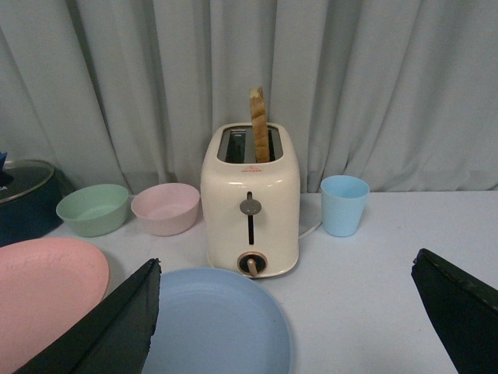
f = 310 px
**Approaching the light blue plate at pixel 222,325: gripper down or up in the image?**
Down.

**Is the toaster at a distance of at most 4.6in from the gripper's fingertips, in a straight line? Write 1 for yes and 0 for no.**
0

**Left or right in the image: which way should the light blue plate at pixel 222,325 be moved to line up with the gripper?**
Right.

